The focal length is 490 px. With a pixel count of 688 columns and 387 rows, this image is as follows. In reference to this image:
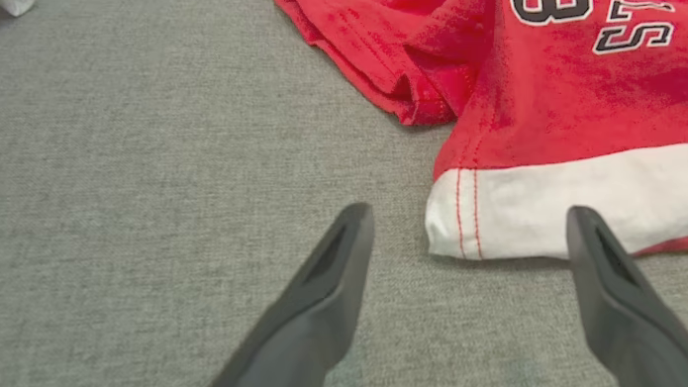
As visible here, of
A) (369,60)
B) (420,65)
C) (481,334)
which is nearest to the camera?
(481,334)

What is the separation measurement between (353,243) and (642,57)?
0.131m

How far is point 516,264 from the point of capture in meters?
0.152

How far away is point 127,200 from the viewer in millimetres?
178

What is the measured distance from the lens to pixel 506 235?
143mm

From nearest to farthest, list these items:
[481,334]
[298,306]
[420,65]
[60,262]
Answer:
[298,306], [481,334], [60,262], [420,65]

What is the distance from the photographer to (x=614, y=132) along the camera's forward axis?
0.513 ft

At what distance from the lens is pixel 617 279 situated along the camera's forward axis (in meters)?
0.076

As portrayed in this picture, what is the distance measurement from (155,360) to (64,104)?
12.2cm

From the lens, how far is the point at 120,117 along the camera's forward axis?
0.206 metres

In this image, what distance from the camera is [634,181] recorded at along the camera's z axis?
0.146 m

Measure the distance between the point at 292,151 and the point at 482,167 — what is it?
0.076 m

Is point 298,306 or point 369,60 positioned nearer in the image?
point 298,306

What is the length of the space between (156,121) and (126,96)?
22 mm

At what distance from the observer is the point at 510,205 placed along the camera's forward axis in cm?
14.4

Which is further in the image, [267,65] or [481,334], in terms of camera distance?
[267,65]

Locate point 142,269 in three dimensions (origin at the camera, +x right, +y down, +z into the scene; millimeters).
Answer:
(-59, 23, 159)

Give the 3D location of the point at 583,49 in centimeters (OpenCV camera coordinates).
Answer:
(8.4, -5.1, 15.7)

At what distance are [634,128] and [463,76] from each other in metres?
0.068

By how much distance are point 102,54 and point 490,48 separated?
0.171 metres

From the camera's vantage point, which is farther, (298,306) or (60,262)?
(60,262)

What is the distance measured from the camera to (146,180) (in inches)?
7.22

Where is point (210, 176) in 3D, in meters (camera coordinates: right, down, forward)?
(-0.046, -0.006, 0.183)
